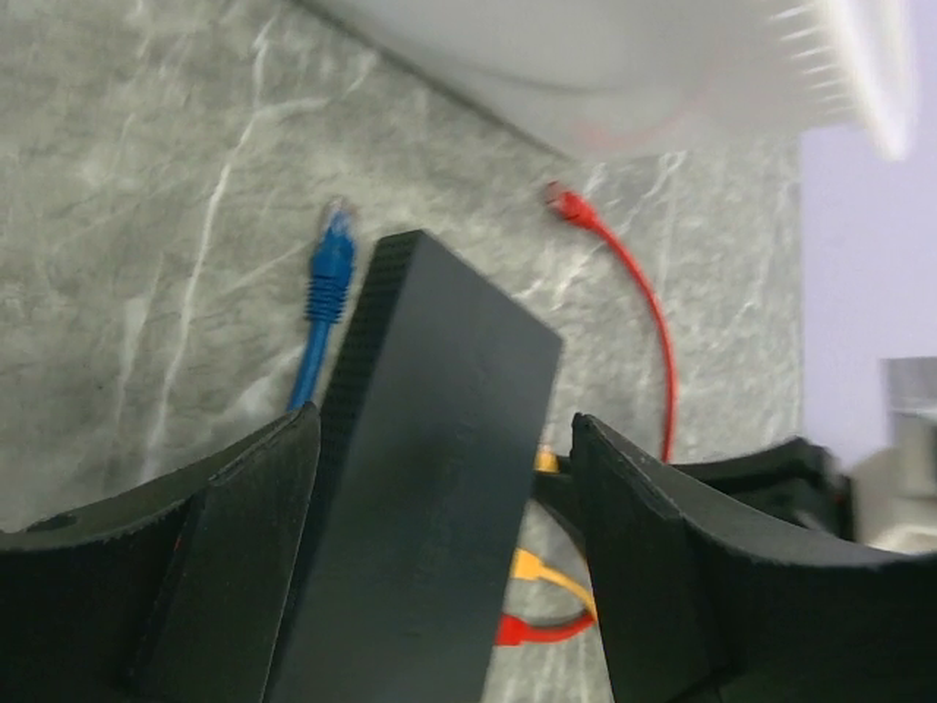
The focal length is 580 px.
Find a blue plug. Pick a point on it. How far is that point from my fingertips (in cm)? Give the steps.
Where the fingertips would meet: pixel (443, 423), depth ≈ 14.9 cm
Blue plug: pixel (333, 257), depth ≈ 19.3 cm
Forward = object depth - fingertip depth = 19.3 - 14.9 = 4.4 cm
Right of the fingertips ≈ -3.9 cm
Down from the fingertips ≈ -5.1 cm
Straight-line distance = √(forward² + right² + down²) = √(4.4² + (-3.9)² + (-5.1)²) = 7.8 cm
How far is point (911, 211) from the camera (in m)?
0.648
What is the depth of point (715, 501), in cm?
8.9
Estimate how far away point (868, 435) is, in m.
0.675
